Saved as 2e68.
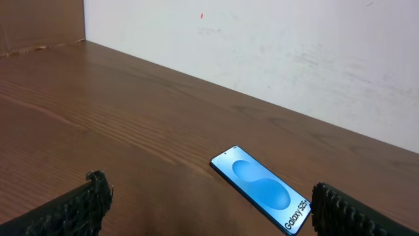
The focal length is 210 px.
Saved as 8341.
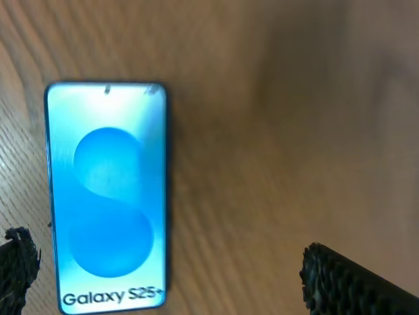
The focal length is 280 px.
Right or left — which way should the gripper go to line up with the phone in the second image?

Left.

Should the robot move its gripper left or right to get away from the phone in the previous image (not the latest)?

Left.

